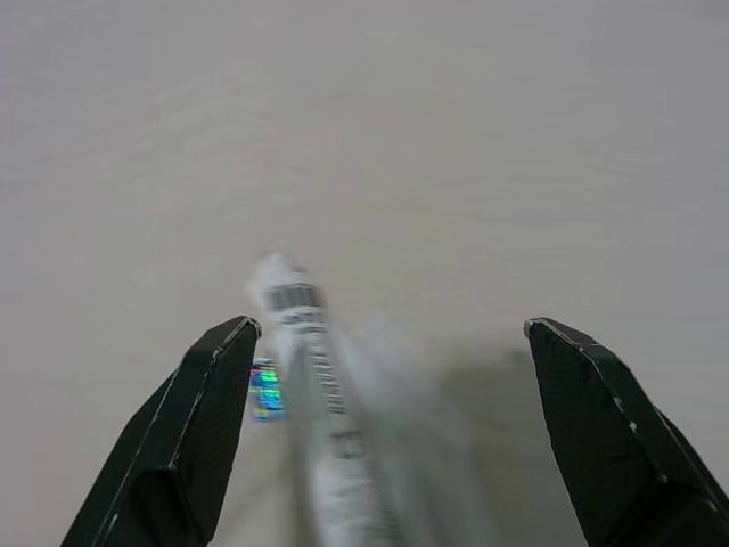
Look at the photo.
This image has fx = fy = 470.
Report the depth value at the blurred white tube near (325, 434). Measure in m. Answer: 0.149
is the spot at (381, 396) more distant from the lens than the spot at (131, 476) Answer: yep
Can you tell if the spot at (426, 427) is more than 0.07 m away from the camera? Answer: yep
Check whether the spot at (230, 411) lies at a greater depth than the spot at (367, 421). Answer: nope
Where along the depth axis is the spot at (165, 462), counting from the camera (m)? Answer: 0.064
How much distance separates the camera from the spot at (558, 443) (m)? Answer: 0.090
